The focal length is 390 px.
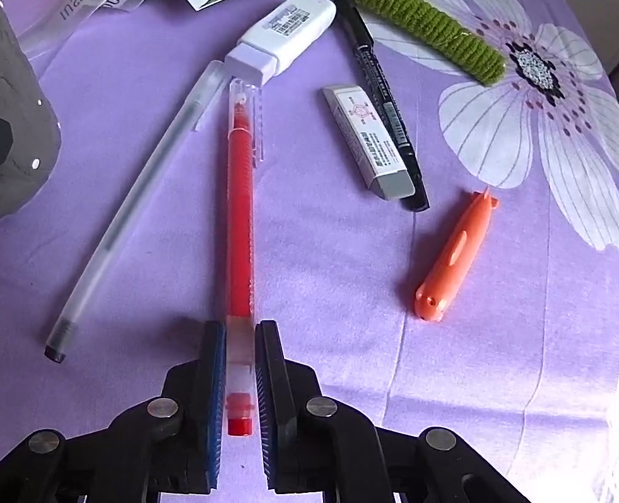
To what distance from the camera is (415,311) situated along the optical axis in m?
0.14

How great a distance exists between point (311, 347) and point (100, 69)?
16.5 centimetres

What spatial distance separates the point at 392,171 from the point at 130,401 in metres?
0.13

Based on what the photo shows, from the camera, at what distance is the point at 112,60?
6.41 inches

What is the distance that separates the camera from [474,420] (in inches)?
5.33

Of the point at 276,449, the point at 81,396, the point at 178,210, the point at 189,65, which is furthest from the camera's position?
the point at 189,65

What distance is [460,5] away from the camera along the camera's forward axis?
231mm

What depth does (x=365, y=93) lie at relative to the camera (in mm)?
179

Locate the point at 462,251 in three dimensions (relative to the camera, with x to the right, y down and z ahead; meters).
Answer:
(0.061, 0.001, 0.145)

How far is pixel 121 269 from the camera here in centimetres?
13.1

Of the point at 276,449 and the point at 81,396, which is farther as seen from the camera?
the point at 81,396

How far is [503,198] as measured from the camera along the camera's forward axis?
0.17 meters

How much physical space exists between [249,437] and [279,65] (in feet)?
0.51

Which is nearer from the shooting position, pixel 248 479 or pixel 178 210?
pixel 248 479

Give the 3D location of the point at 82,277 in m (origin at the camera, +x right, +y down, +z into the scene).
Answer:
(-0.082, 0.010, 0.125)

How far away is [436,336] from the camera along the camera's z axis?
14.4 cm

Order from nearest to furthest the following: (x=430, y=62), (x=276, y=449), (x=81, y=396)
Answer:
(x=276, y=449), (x=81, y=396), (x=430, y=62)

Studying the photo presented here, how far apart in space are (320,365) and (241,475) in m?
0.05

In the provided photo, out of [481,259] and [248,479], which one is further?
[481,259]

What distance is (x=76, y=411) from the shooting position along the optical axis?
0.11 meters

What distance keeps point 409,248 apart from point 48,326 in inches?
5.63

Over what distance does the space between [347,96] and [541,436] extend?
0.17m

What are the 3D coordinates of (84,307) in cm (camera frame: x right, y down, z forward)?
(-8.0, 2.1, 12.3)
